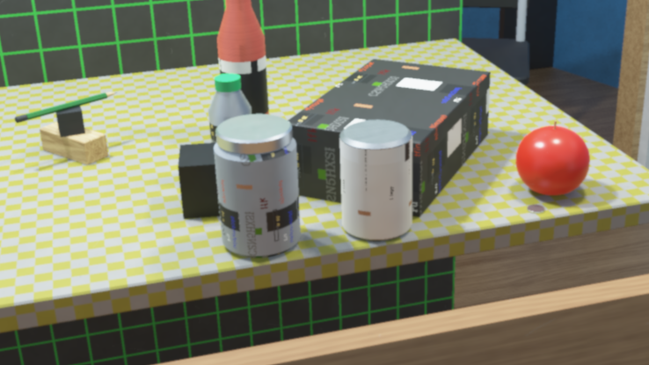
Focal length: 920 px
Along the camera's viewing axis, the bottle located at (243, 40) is 1.14 m out.
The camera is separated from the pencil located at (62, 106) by 1.16 m.
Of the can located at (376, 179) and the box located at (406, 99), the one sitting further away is the box.
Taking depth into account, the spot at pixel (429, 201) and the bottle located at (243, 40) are 0.32 m apart.
